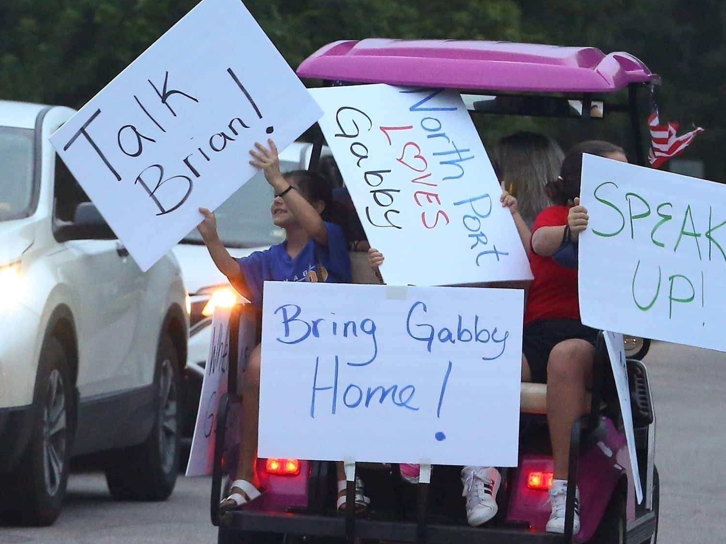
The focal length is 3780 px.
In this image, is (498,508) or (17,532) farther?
(17,532)

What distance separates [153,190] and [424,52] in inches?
44.4

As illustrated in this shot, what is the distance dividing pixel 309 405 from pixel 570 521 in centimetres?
107

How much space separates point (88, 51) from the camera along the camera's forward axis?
121ft

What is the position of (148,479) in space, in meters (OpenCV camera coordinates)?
(-1.12, 1.09, 19.75)

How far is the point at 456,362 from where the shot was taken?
12.3m

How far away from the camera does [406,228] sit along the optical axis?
1278 cm

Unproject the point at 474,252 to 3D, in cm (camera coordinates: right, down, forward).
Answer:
(38, -7, 1284)

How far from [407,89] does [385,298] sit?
1178 mm

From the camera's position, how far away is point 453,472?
1257 cm

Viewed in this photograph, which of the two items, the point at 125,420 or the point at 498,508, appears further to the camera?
the point at 125,420

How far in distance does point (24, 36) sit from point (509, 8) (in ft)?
44.1

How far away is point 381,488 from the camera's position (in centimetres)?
1264

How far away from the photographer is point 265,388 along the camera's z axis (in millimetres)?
12399

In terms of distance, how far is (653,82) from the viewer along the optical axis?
14.0 metres

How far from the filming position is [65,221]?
1762 centimetres

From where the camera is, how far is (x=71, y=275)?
56.4ft

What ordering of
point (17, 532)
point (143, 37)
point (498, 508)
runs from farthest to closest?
point (143, 37) → point (17, 532) → point (498, 508)

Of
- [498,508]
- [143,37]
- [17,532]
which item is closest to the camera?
[498,508]

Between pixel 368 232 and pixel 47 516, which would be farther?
pixel 47 516

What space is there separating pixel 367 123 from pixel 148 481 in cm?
703

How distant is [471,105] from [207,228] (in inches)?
88.9

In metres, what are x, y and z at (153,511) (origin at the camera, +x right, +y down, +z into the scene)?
(-1.06, 1.21, 19.05)
